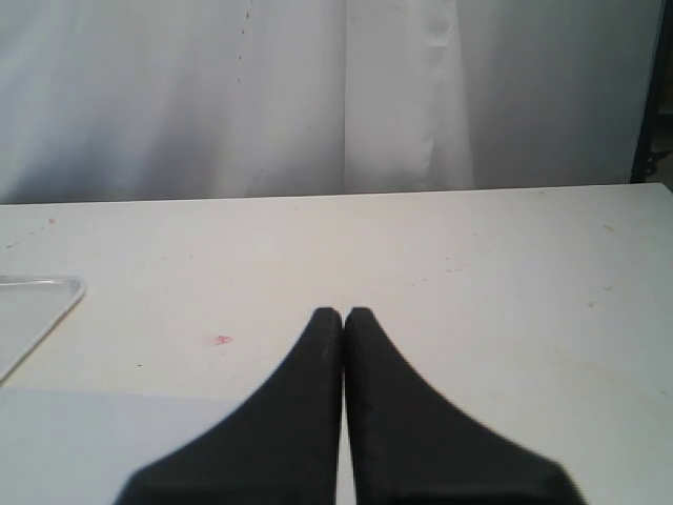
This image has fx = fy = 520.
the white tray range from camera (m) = 0.507
